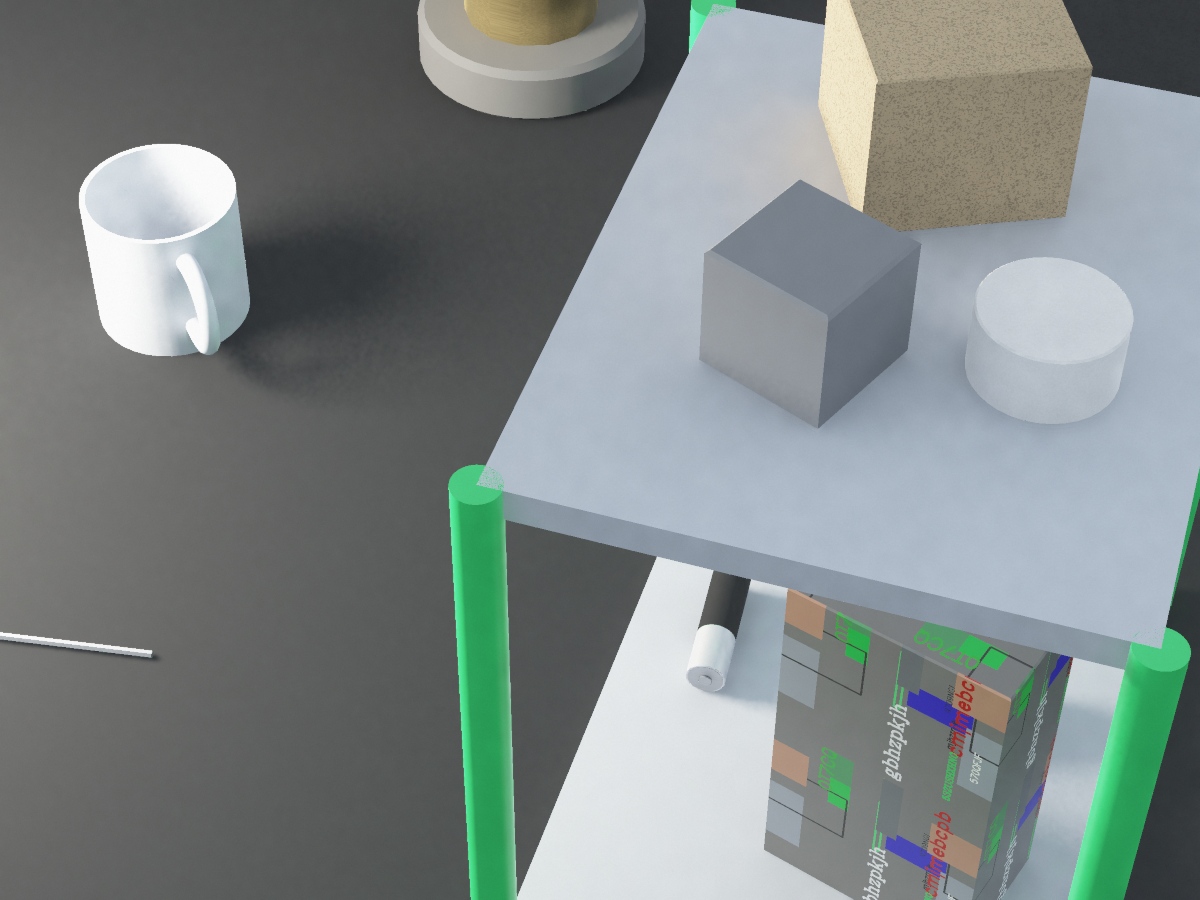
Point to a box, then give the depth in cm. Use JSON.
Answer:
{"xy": [908, 753], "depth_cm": 96.5}

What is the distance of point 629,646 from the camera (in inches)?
45.21

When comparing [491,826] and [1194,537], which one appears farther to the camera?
[1194,537]

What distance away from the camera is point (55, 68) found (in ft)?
4.844

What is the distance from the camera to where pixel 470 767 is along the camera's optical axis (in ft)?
3.063

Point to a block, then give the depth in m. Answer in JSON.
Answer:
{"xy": [808, 302], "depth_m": 0.820}

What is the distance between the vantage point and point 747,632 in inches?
45.47

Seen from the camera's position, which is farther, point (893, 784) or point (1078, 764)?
point (1078, 764)

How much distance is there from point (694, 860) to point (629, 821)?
0.113 feet

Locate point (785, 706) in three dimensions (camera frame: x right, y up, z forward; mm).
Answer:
(74, -103, 995)

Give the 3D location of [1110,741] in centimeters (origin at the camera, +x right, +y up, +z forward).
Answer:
(16.8, -9.6, 81.7)

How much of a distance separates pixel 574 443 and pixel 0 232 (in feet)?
2.057

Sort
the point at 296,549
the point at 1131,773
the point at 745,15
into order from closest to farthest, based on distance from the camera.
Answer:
the point at 1131,773
the point at 745,15
the point at 296,549

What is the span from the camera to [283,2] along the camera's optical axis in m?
1.524

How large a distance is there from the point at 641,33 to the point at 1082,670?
50.9 cm

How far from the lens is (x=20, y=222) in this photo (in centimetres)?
137.8

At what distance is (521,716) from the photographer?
113.7 cm

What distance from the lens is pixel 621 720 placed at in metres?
1.118

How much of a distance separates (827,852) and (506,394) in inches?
13.59
